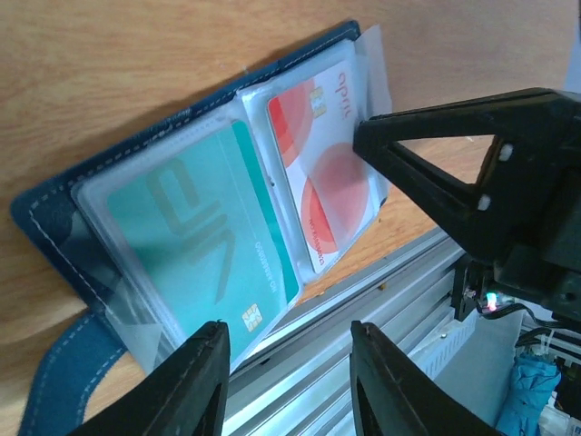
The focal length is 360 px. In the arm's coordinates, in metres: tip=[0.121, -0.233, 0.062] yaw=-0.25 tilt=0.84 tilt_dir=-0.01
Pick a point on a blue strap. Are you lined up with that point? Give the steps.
Blue strap: pixel (79, 359)
Spot straight below the gripper: (200, 289)
Error right in the picture ~ -0.038 m
Error up in the picture ~ -0.015 m
Picture right, in the arm's axes = (cos(yaw), sin(yaw)) = (cos(-0.25), sin(-0.25)) = (0.969, -0.247)
Picture up, in the arm's axes = (-sin(yaw), cos(yaw)) = (0.247, 0.969)
Move = error right * picture right + error up * picture up = -0.038 * (0.969, -0.247) + (-0.015) * (0.247, 0.969) = (-0.041, -0.005) m
Goal = tip + move = (0.121, -0.233) + (-0.041, -0.005) = (0.080, -0.238) m
Length of the move = sqrt((-0.041)**2 + (-0.005)**2) = 0.041 m
Lined up (within 0.02 m)? 0.041 >= 0.02, so no
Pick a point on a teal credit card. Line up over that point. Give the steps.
Teal credit card: pixel (196, 220)
Spot straight below the gripper: (200, 289)
Error right in the picture ~ 0.000 m
Error up in the picture ~ 0.025 m
Picture right, in the arm's axes = (cos(yaw), sin(yaw)) = (cos(-0.25), sin(-0.25)) = (0.969, -0.247)
Picture up, in the arm's axes = (-sin(yaw), cos(yaw)) = (0.247, 0.969)
Move = error right * picture right + error up * picture up = 0.000 * (0.969, -0.247) + 0.025 * (0.247, 0.969) = (0.006, 0.024) m
Goal = tip + move = (0.121, -0.233) + (0.006, 0.024) = (0.127, -0.209) m
Length of the move = sqrt(0.006**2 + 0.024**2) = 0.025 m
Lined up to begin with (within 0.02 m)? 0.025 >= 0.02, so no
